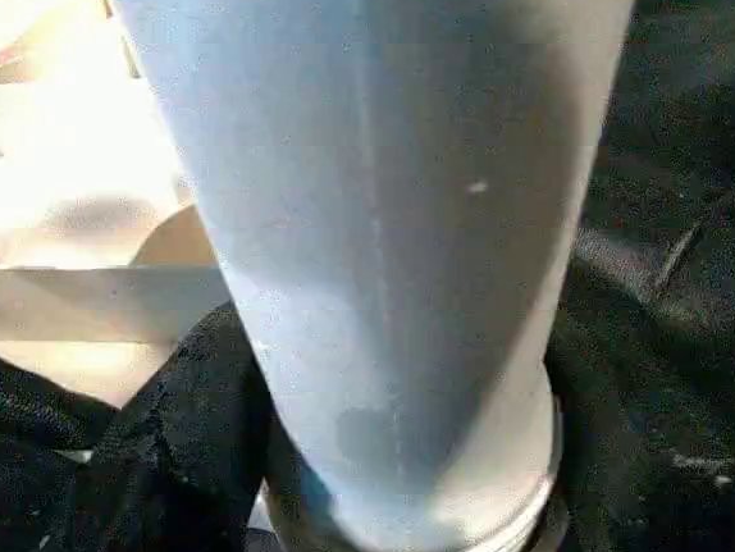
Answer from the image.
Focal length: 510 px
If you measured straight from the point at (396, 123) to the point at (557, 423) with a ruler, what would you get? No need to be exact. Spell it out. -> two inches
If you measured straight from the point at (113, 514) to the point at (492, 542) with a ruler, what would you get? No need to be exact. Spell it out. -> two inches
Depth to the point at (113, 514), please. No need to be exact. Spell it out. -> two inches
farther from camera: the point at (396, 123) or the point at (501, 509)? -> the point at (501, 509)
please estimate depth for the point at (492, 542)
No need to be exact. Spell it out. -> three inches
